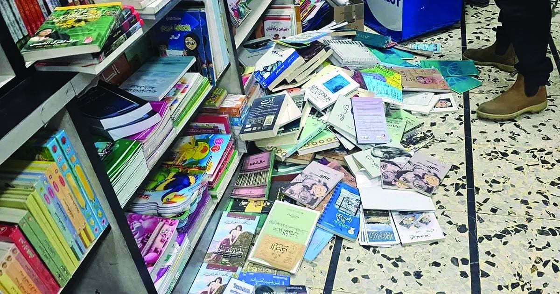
Q1. Can you estimate how far the white paperback book seen at (389, 196) is from the brown leather boot seen at (513, 102)? Roughly is fine.
A1. about 2 feet

Q2. The book with green cover seen at (284, 237): less than 3.4 feet from camera? Reply YES or NO.
A2. NO

Q3. Depth comparison between the point at (379, 248) and the brown leather boot seen at (513, 102): which is farther?
A3. the brown leather boot seen at (513, 102)

Q4. How far away from the viewer does the book with cartoon girl cover seen at (313, 184) sit? Roughly is fine.
A4. about 7 feet

Q5. Is it the case that the point at (376, 233) is closer to the camera than the point at (303, 81)? Reply YES or NO.
A5. YES

Q6. Could you estimate how far the white paperback book seen at (389, 196) is from the camera? Roughly is fine.
A6. about 6 feet

Q7. What is the depth value of the point at (543, 195)? Roughly is fine.
A7. about 6 feet

